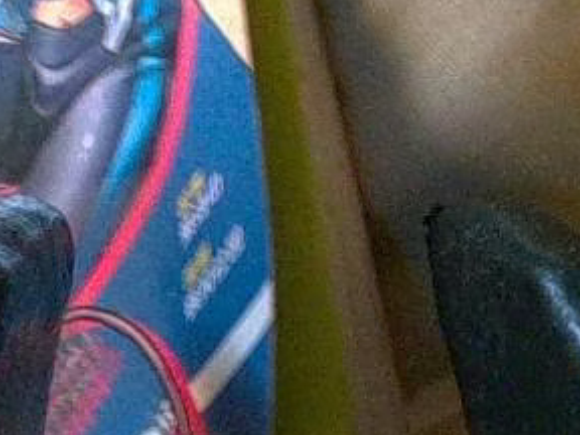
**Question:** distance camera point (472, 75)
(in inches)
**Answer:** roughly 4.2 in

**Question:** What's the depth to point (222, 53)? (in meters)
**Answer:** roughly 0.116 m

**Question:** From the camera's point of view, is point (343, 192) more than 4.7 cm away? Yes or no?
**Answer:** yes

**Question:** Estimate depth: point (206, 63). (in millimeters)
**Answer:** roughly 117 mm

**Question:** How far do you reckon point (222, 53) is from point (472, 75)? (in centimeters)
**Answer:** roughly 3.5 cm

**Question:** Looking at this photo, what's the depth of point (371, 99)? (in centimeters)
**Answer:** roughly 11.9 cm

